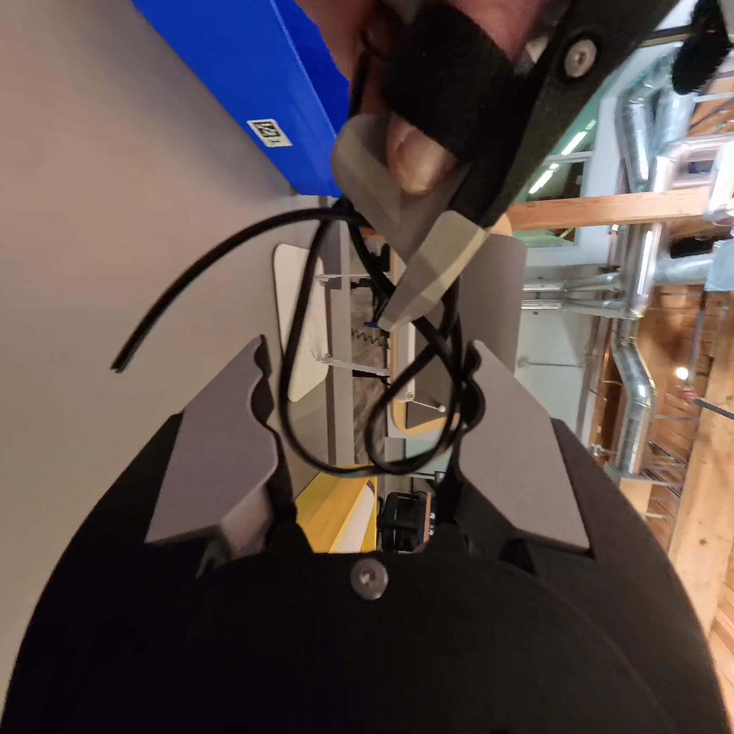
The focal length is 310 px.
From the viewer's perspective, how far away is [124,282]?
216mm

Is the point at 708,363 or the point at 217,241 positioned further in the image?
the point at 708,363

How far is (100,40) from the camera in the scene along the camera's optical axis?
0.20 meters

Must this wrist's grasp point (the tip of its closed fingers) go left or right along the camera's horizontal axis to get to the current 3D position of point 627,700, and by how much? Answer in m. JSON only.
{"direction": "right", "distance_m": 0.032}

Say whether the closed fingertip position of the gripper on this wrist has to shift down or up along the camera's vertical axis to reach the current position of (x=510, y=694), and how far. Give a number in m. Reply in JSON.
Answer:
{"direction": "down", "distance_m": 0.056}

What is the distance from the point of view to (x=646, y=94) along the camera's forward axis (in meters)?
2.62

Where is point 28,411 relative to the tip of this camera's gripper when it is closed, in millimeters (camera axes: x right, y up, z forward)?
(-185, -39, 15)

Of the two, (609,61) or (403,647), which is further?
(609,61)

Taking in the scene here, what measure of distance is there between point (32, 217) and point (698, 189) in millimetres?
3435

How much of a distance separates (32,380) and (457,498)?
227mm

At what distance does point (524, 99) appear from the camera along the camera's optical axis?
75 mm

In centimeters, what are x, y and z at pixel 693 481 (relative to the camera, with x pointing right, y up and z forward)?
(284.2, -99.7, 268.2)

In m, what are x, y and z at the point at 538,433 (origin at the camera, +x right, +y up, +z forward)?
(0.046, -0.018, 0.083)

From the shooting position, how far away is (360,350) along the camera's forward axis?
357.1 centimetres

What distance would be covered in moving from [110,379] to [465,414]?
9.14 inches

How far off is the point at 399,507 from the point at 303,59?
3.39 meters

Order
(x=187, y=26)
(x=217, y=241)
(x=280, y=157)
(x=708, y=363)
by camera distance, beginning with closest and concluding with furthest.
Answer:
(x=187, y=26) → (x=217, y=241) → (x=280, y=157) → (x=708, y=363)

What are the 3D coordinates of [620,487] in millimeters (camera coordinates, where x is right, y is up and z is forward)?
(2462, -1167, 2989)

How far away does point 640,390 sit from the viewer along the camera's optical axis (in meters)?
2.88

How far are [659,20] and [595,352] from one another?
4.94m

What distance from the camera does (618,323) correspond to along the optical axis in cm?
323.6

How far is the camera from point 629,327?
3.14 meters

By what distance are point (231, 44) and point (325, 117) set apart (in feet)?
0.29

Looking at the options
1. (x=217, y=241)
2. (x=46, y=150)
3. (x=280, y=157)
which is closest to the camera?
(x=46, y=150)

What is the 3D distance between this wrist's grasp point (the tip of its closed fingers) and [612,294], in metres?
4.05

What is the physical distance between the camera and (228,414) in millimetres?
87

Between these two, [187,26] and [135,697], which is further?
[187,26]
